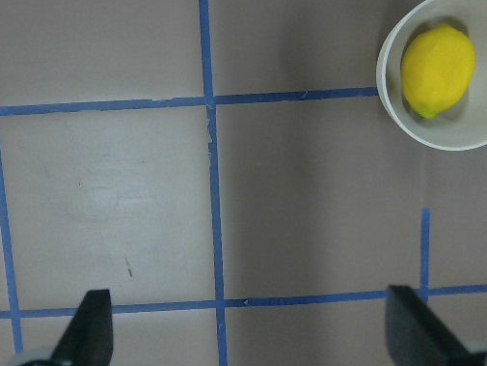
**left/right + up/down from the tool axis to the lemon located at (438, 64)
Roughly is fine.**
20 centimetres right, then 10 centimetres up.

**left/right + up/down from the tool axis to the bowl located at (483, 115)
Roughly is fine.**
26 centimetres right, then 4 centimetres up.

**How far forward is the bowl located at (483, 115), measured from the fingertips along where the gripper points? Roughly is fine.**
30 centimetres.

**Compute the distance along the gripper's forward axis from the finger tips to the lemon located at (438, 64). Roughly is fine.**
28 centimetres.

